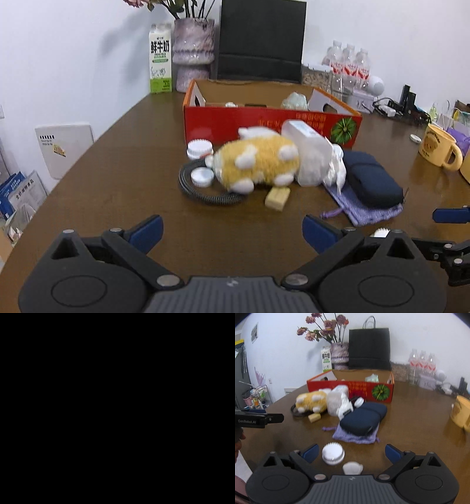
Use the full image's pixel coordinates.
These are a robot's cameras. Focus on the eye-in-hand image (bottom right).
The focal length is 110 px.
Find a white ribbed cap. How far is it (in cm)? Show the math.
Pixel: (333, 454)
Opposite edges: (321, 453), (344, 453)
Apparent span = 344 − 321 = 23 px
Physical span ≈ 4.1 cm
Distance = focal length × physical span / apparent span = 110 × 4.1 / 23 = 19.6 cm
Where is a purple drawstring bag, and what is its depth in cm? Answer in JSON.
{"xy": [354, 438], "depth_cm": 21.8}
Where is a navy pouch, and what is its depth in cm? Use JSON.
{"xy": [364, 417], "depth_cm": 22.4}
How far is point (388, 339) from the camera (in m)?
0.460
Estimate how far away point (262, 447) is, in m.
0.208
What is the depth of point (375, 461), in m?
0.184
